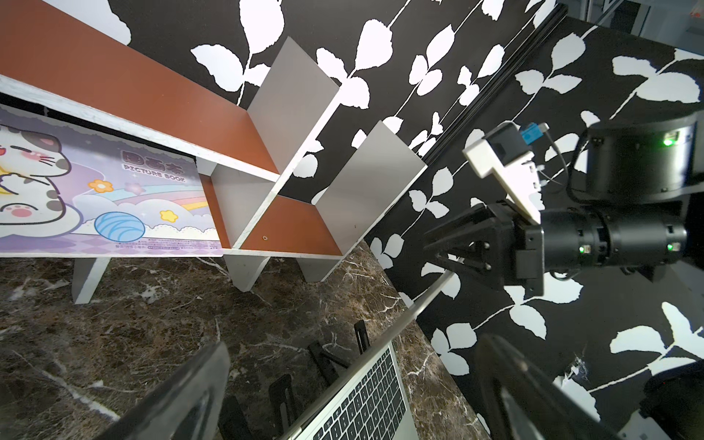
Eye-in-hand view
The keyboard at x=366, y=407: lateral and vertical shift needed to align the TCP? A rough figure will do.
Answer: The move is 0.03 metres right and 0.30 metres down.
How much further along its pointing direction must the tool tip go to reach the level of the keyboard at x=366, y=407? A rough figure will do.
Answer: That'd be 0.13 metres.
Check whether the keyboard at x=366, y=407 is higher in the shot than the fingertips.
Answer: No.
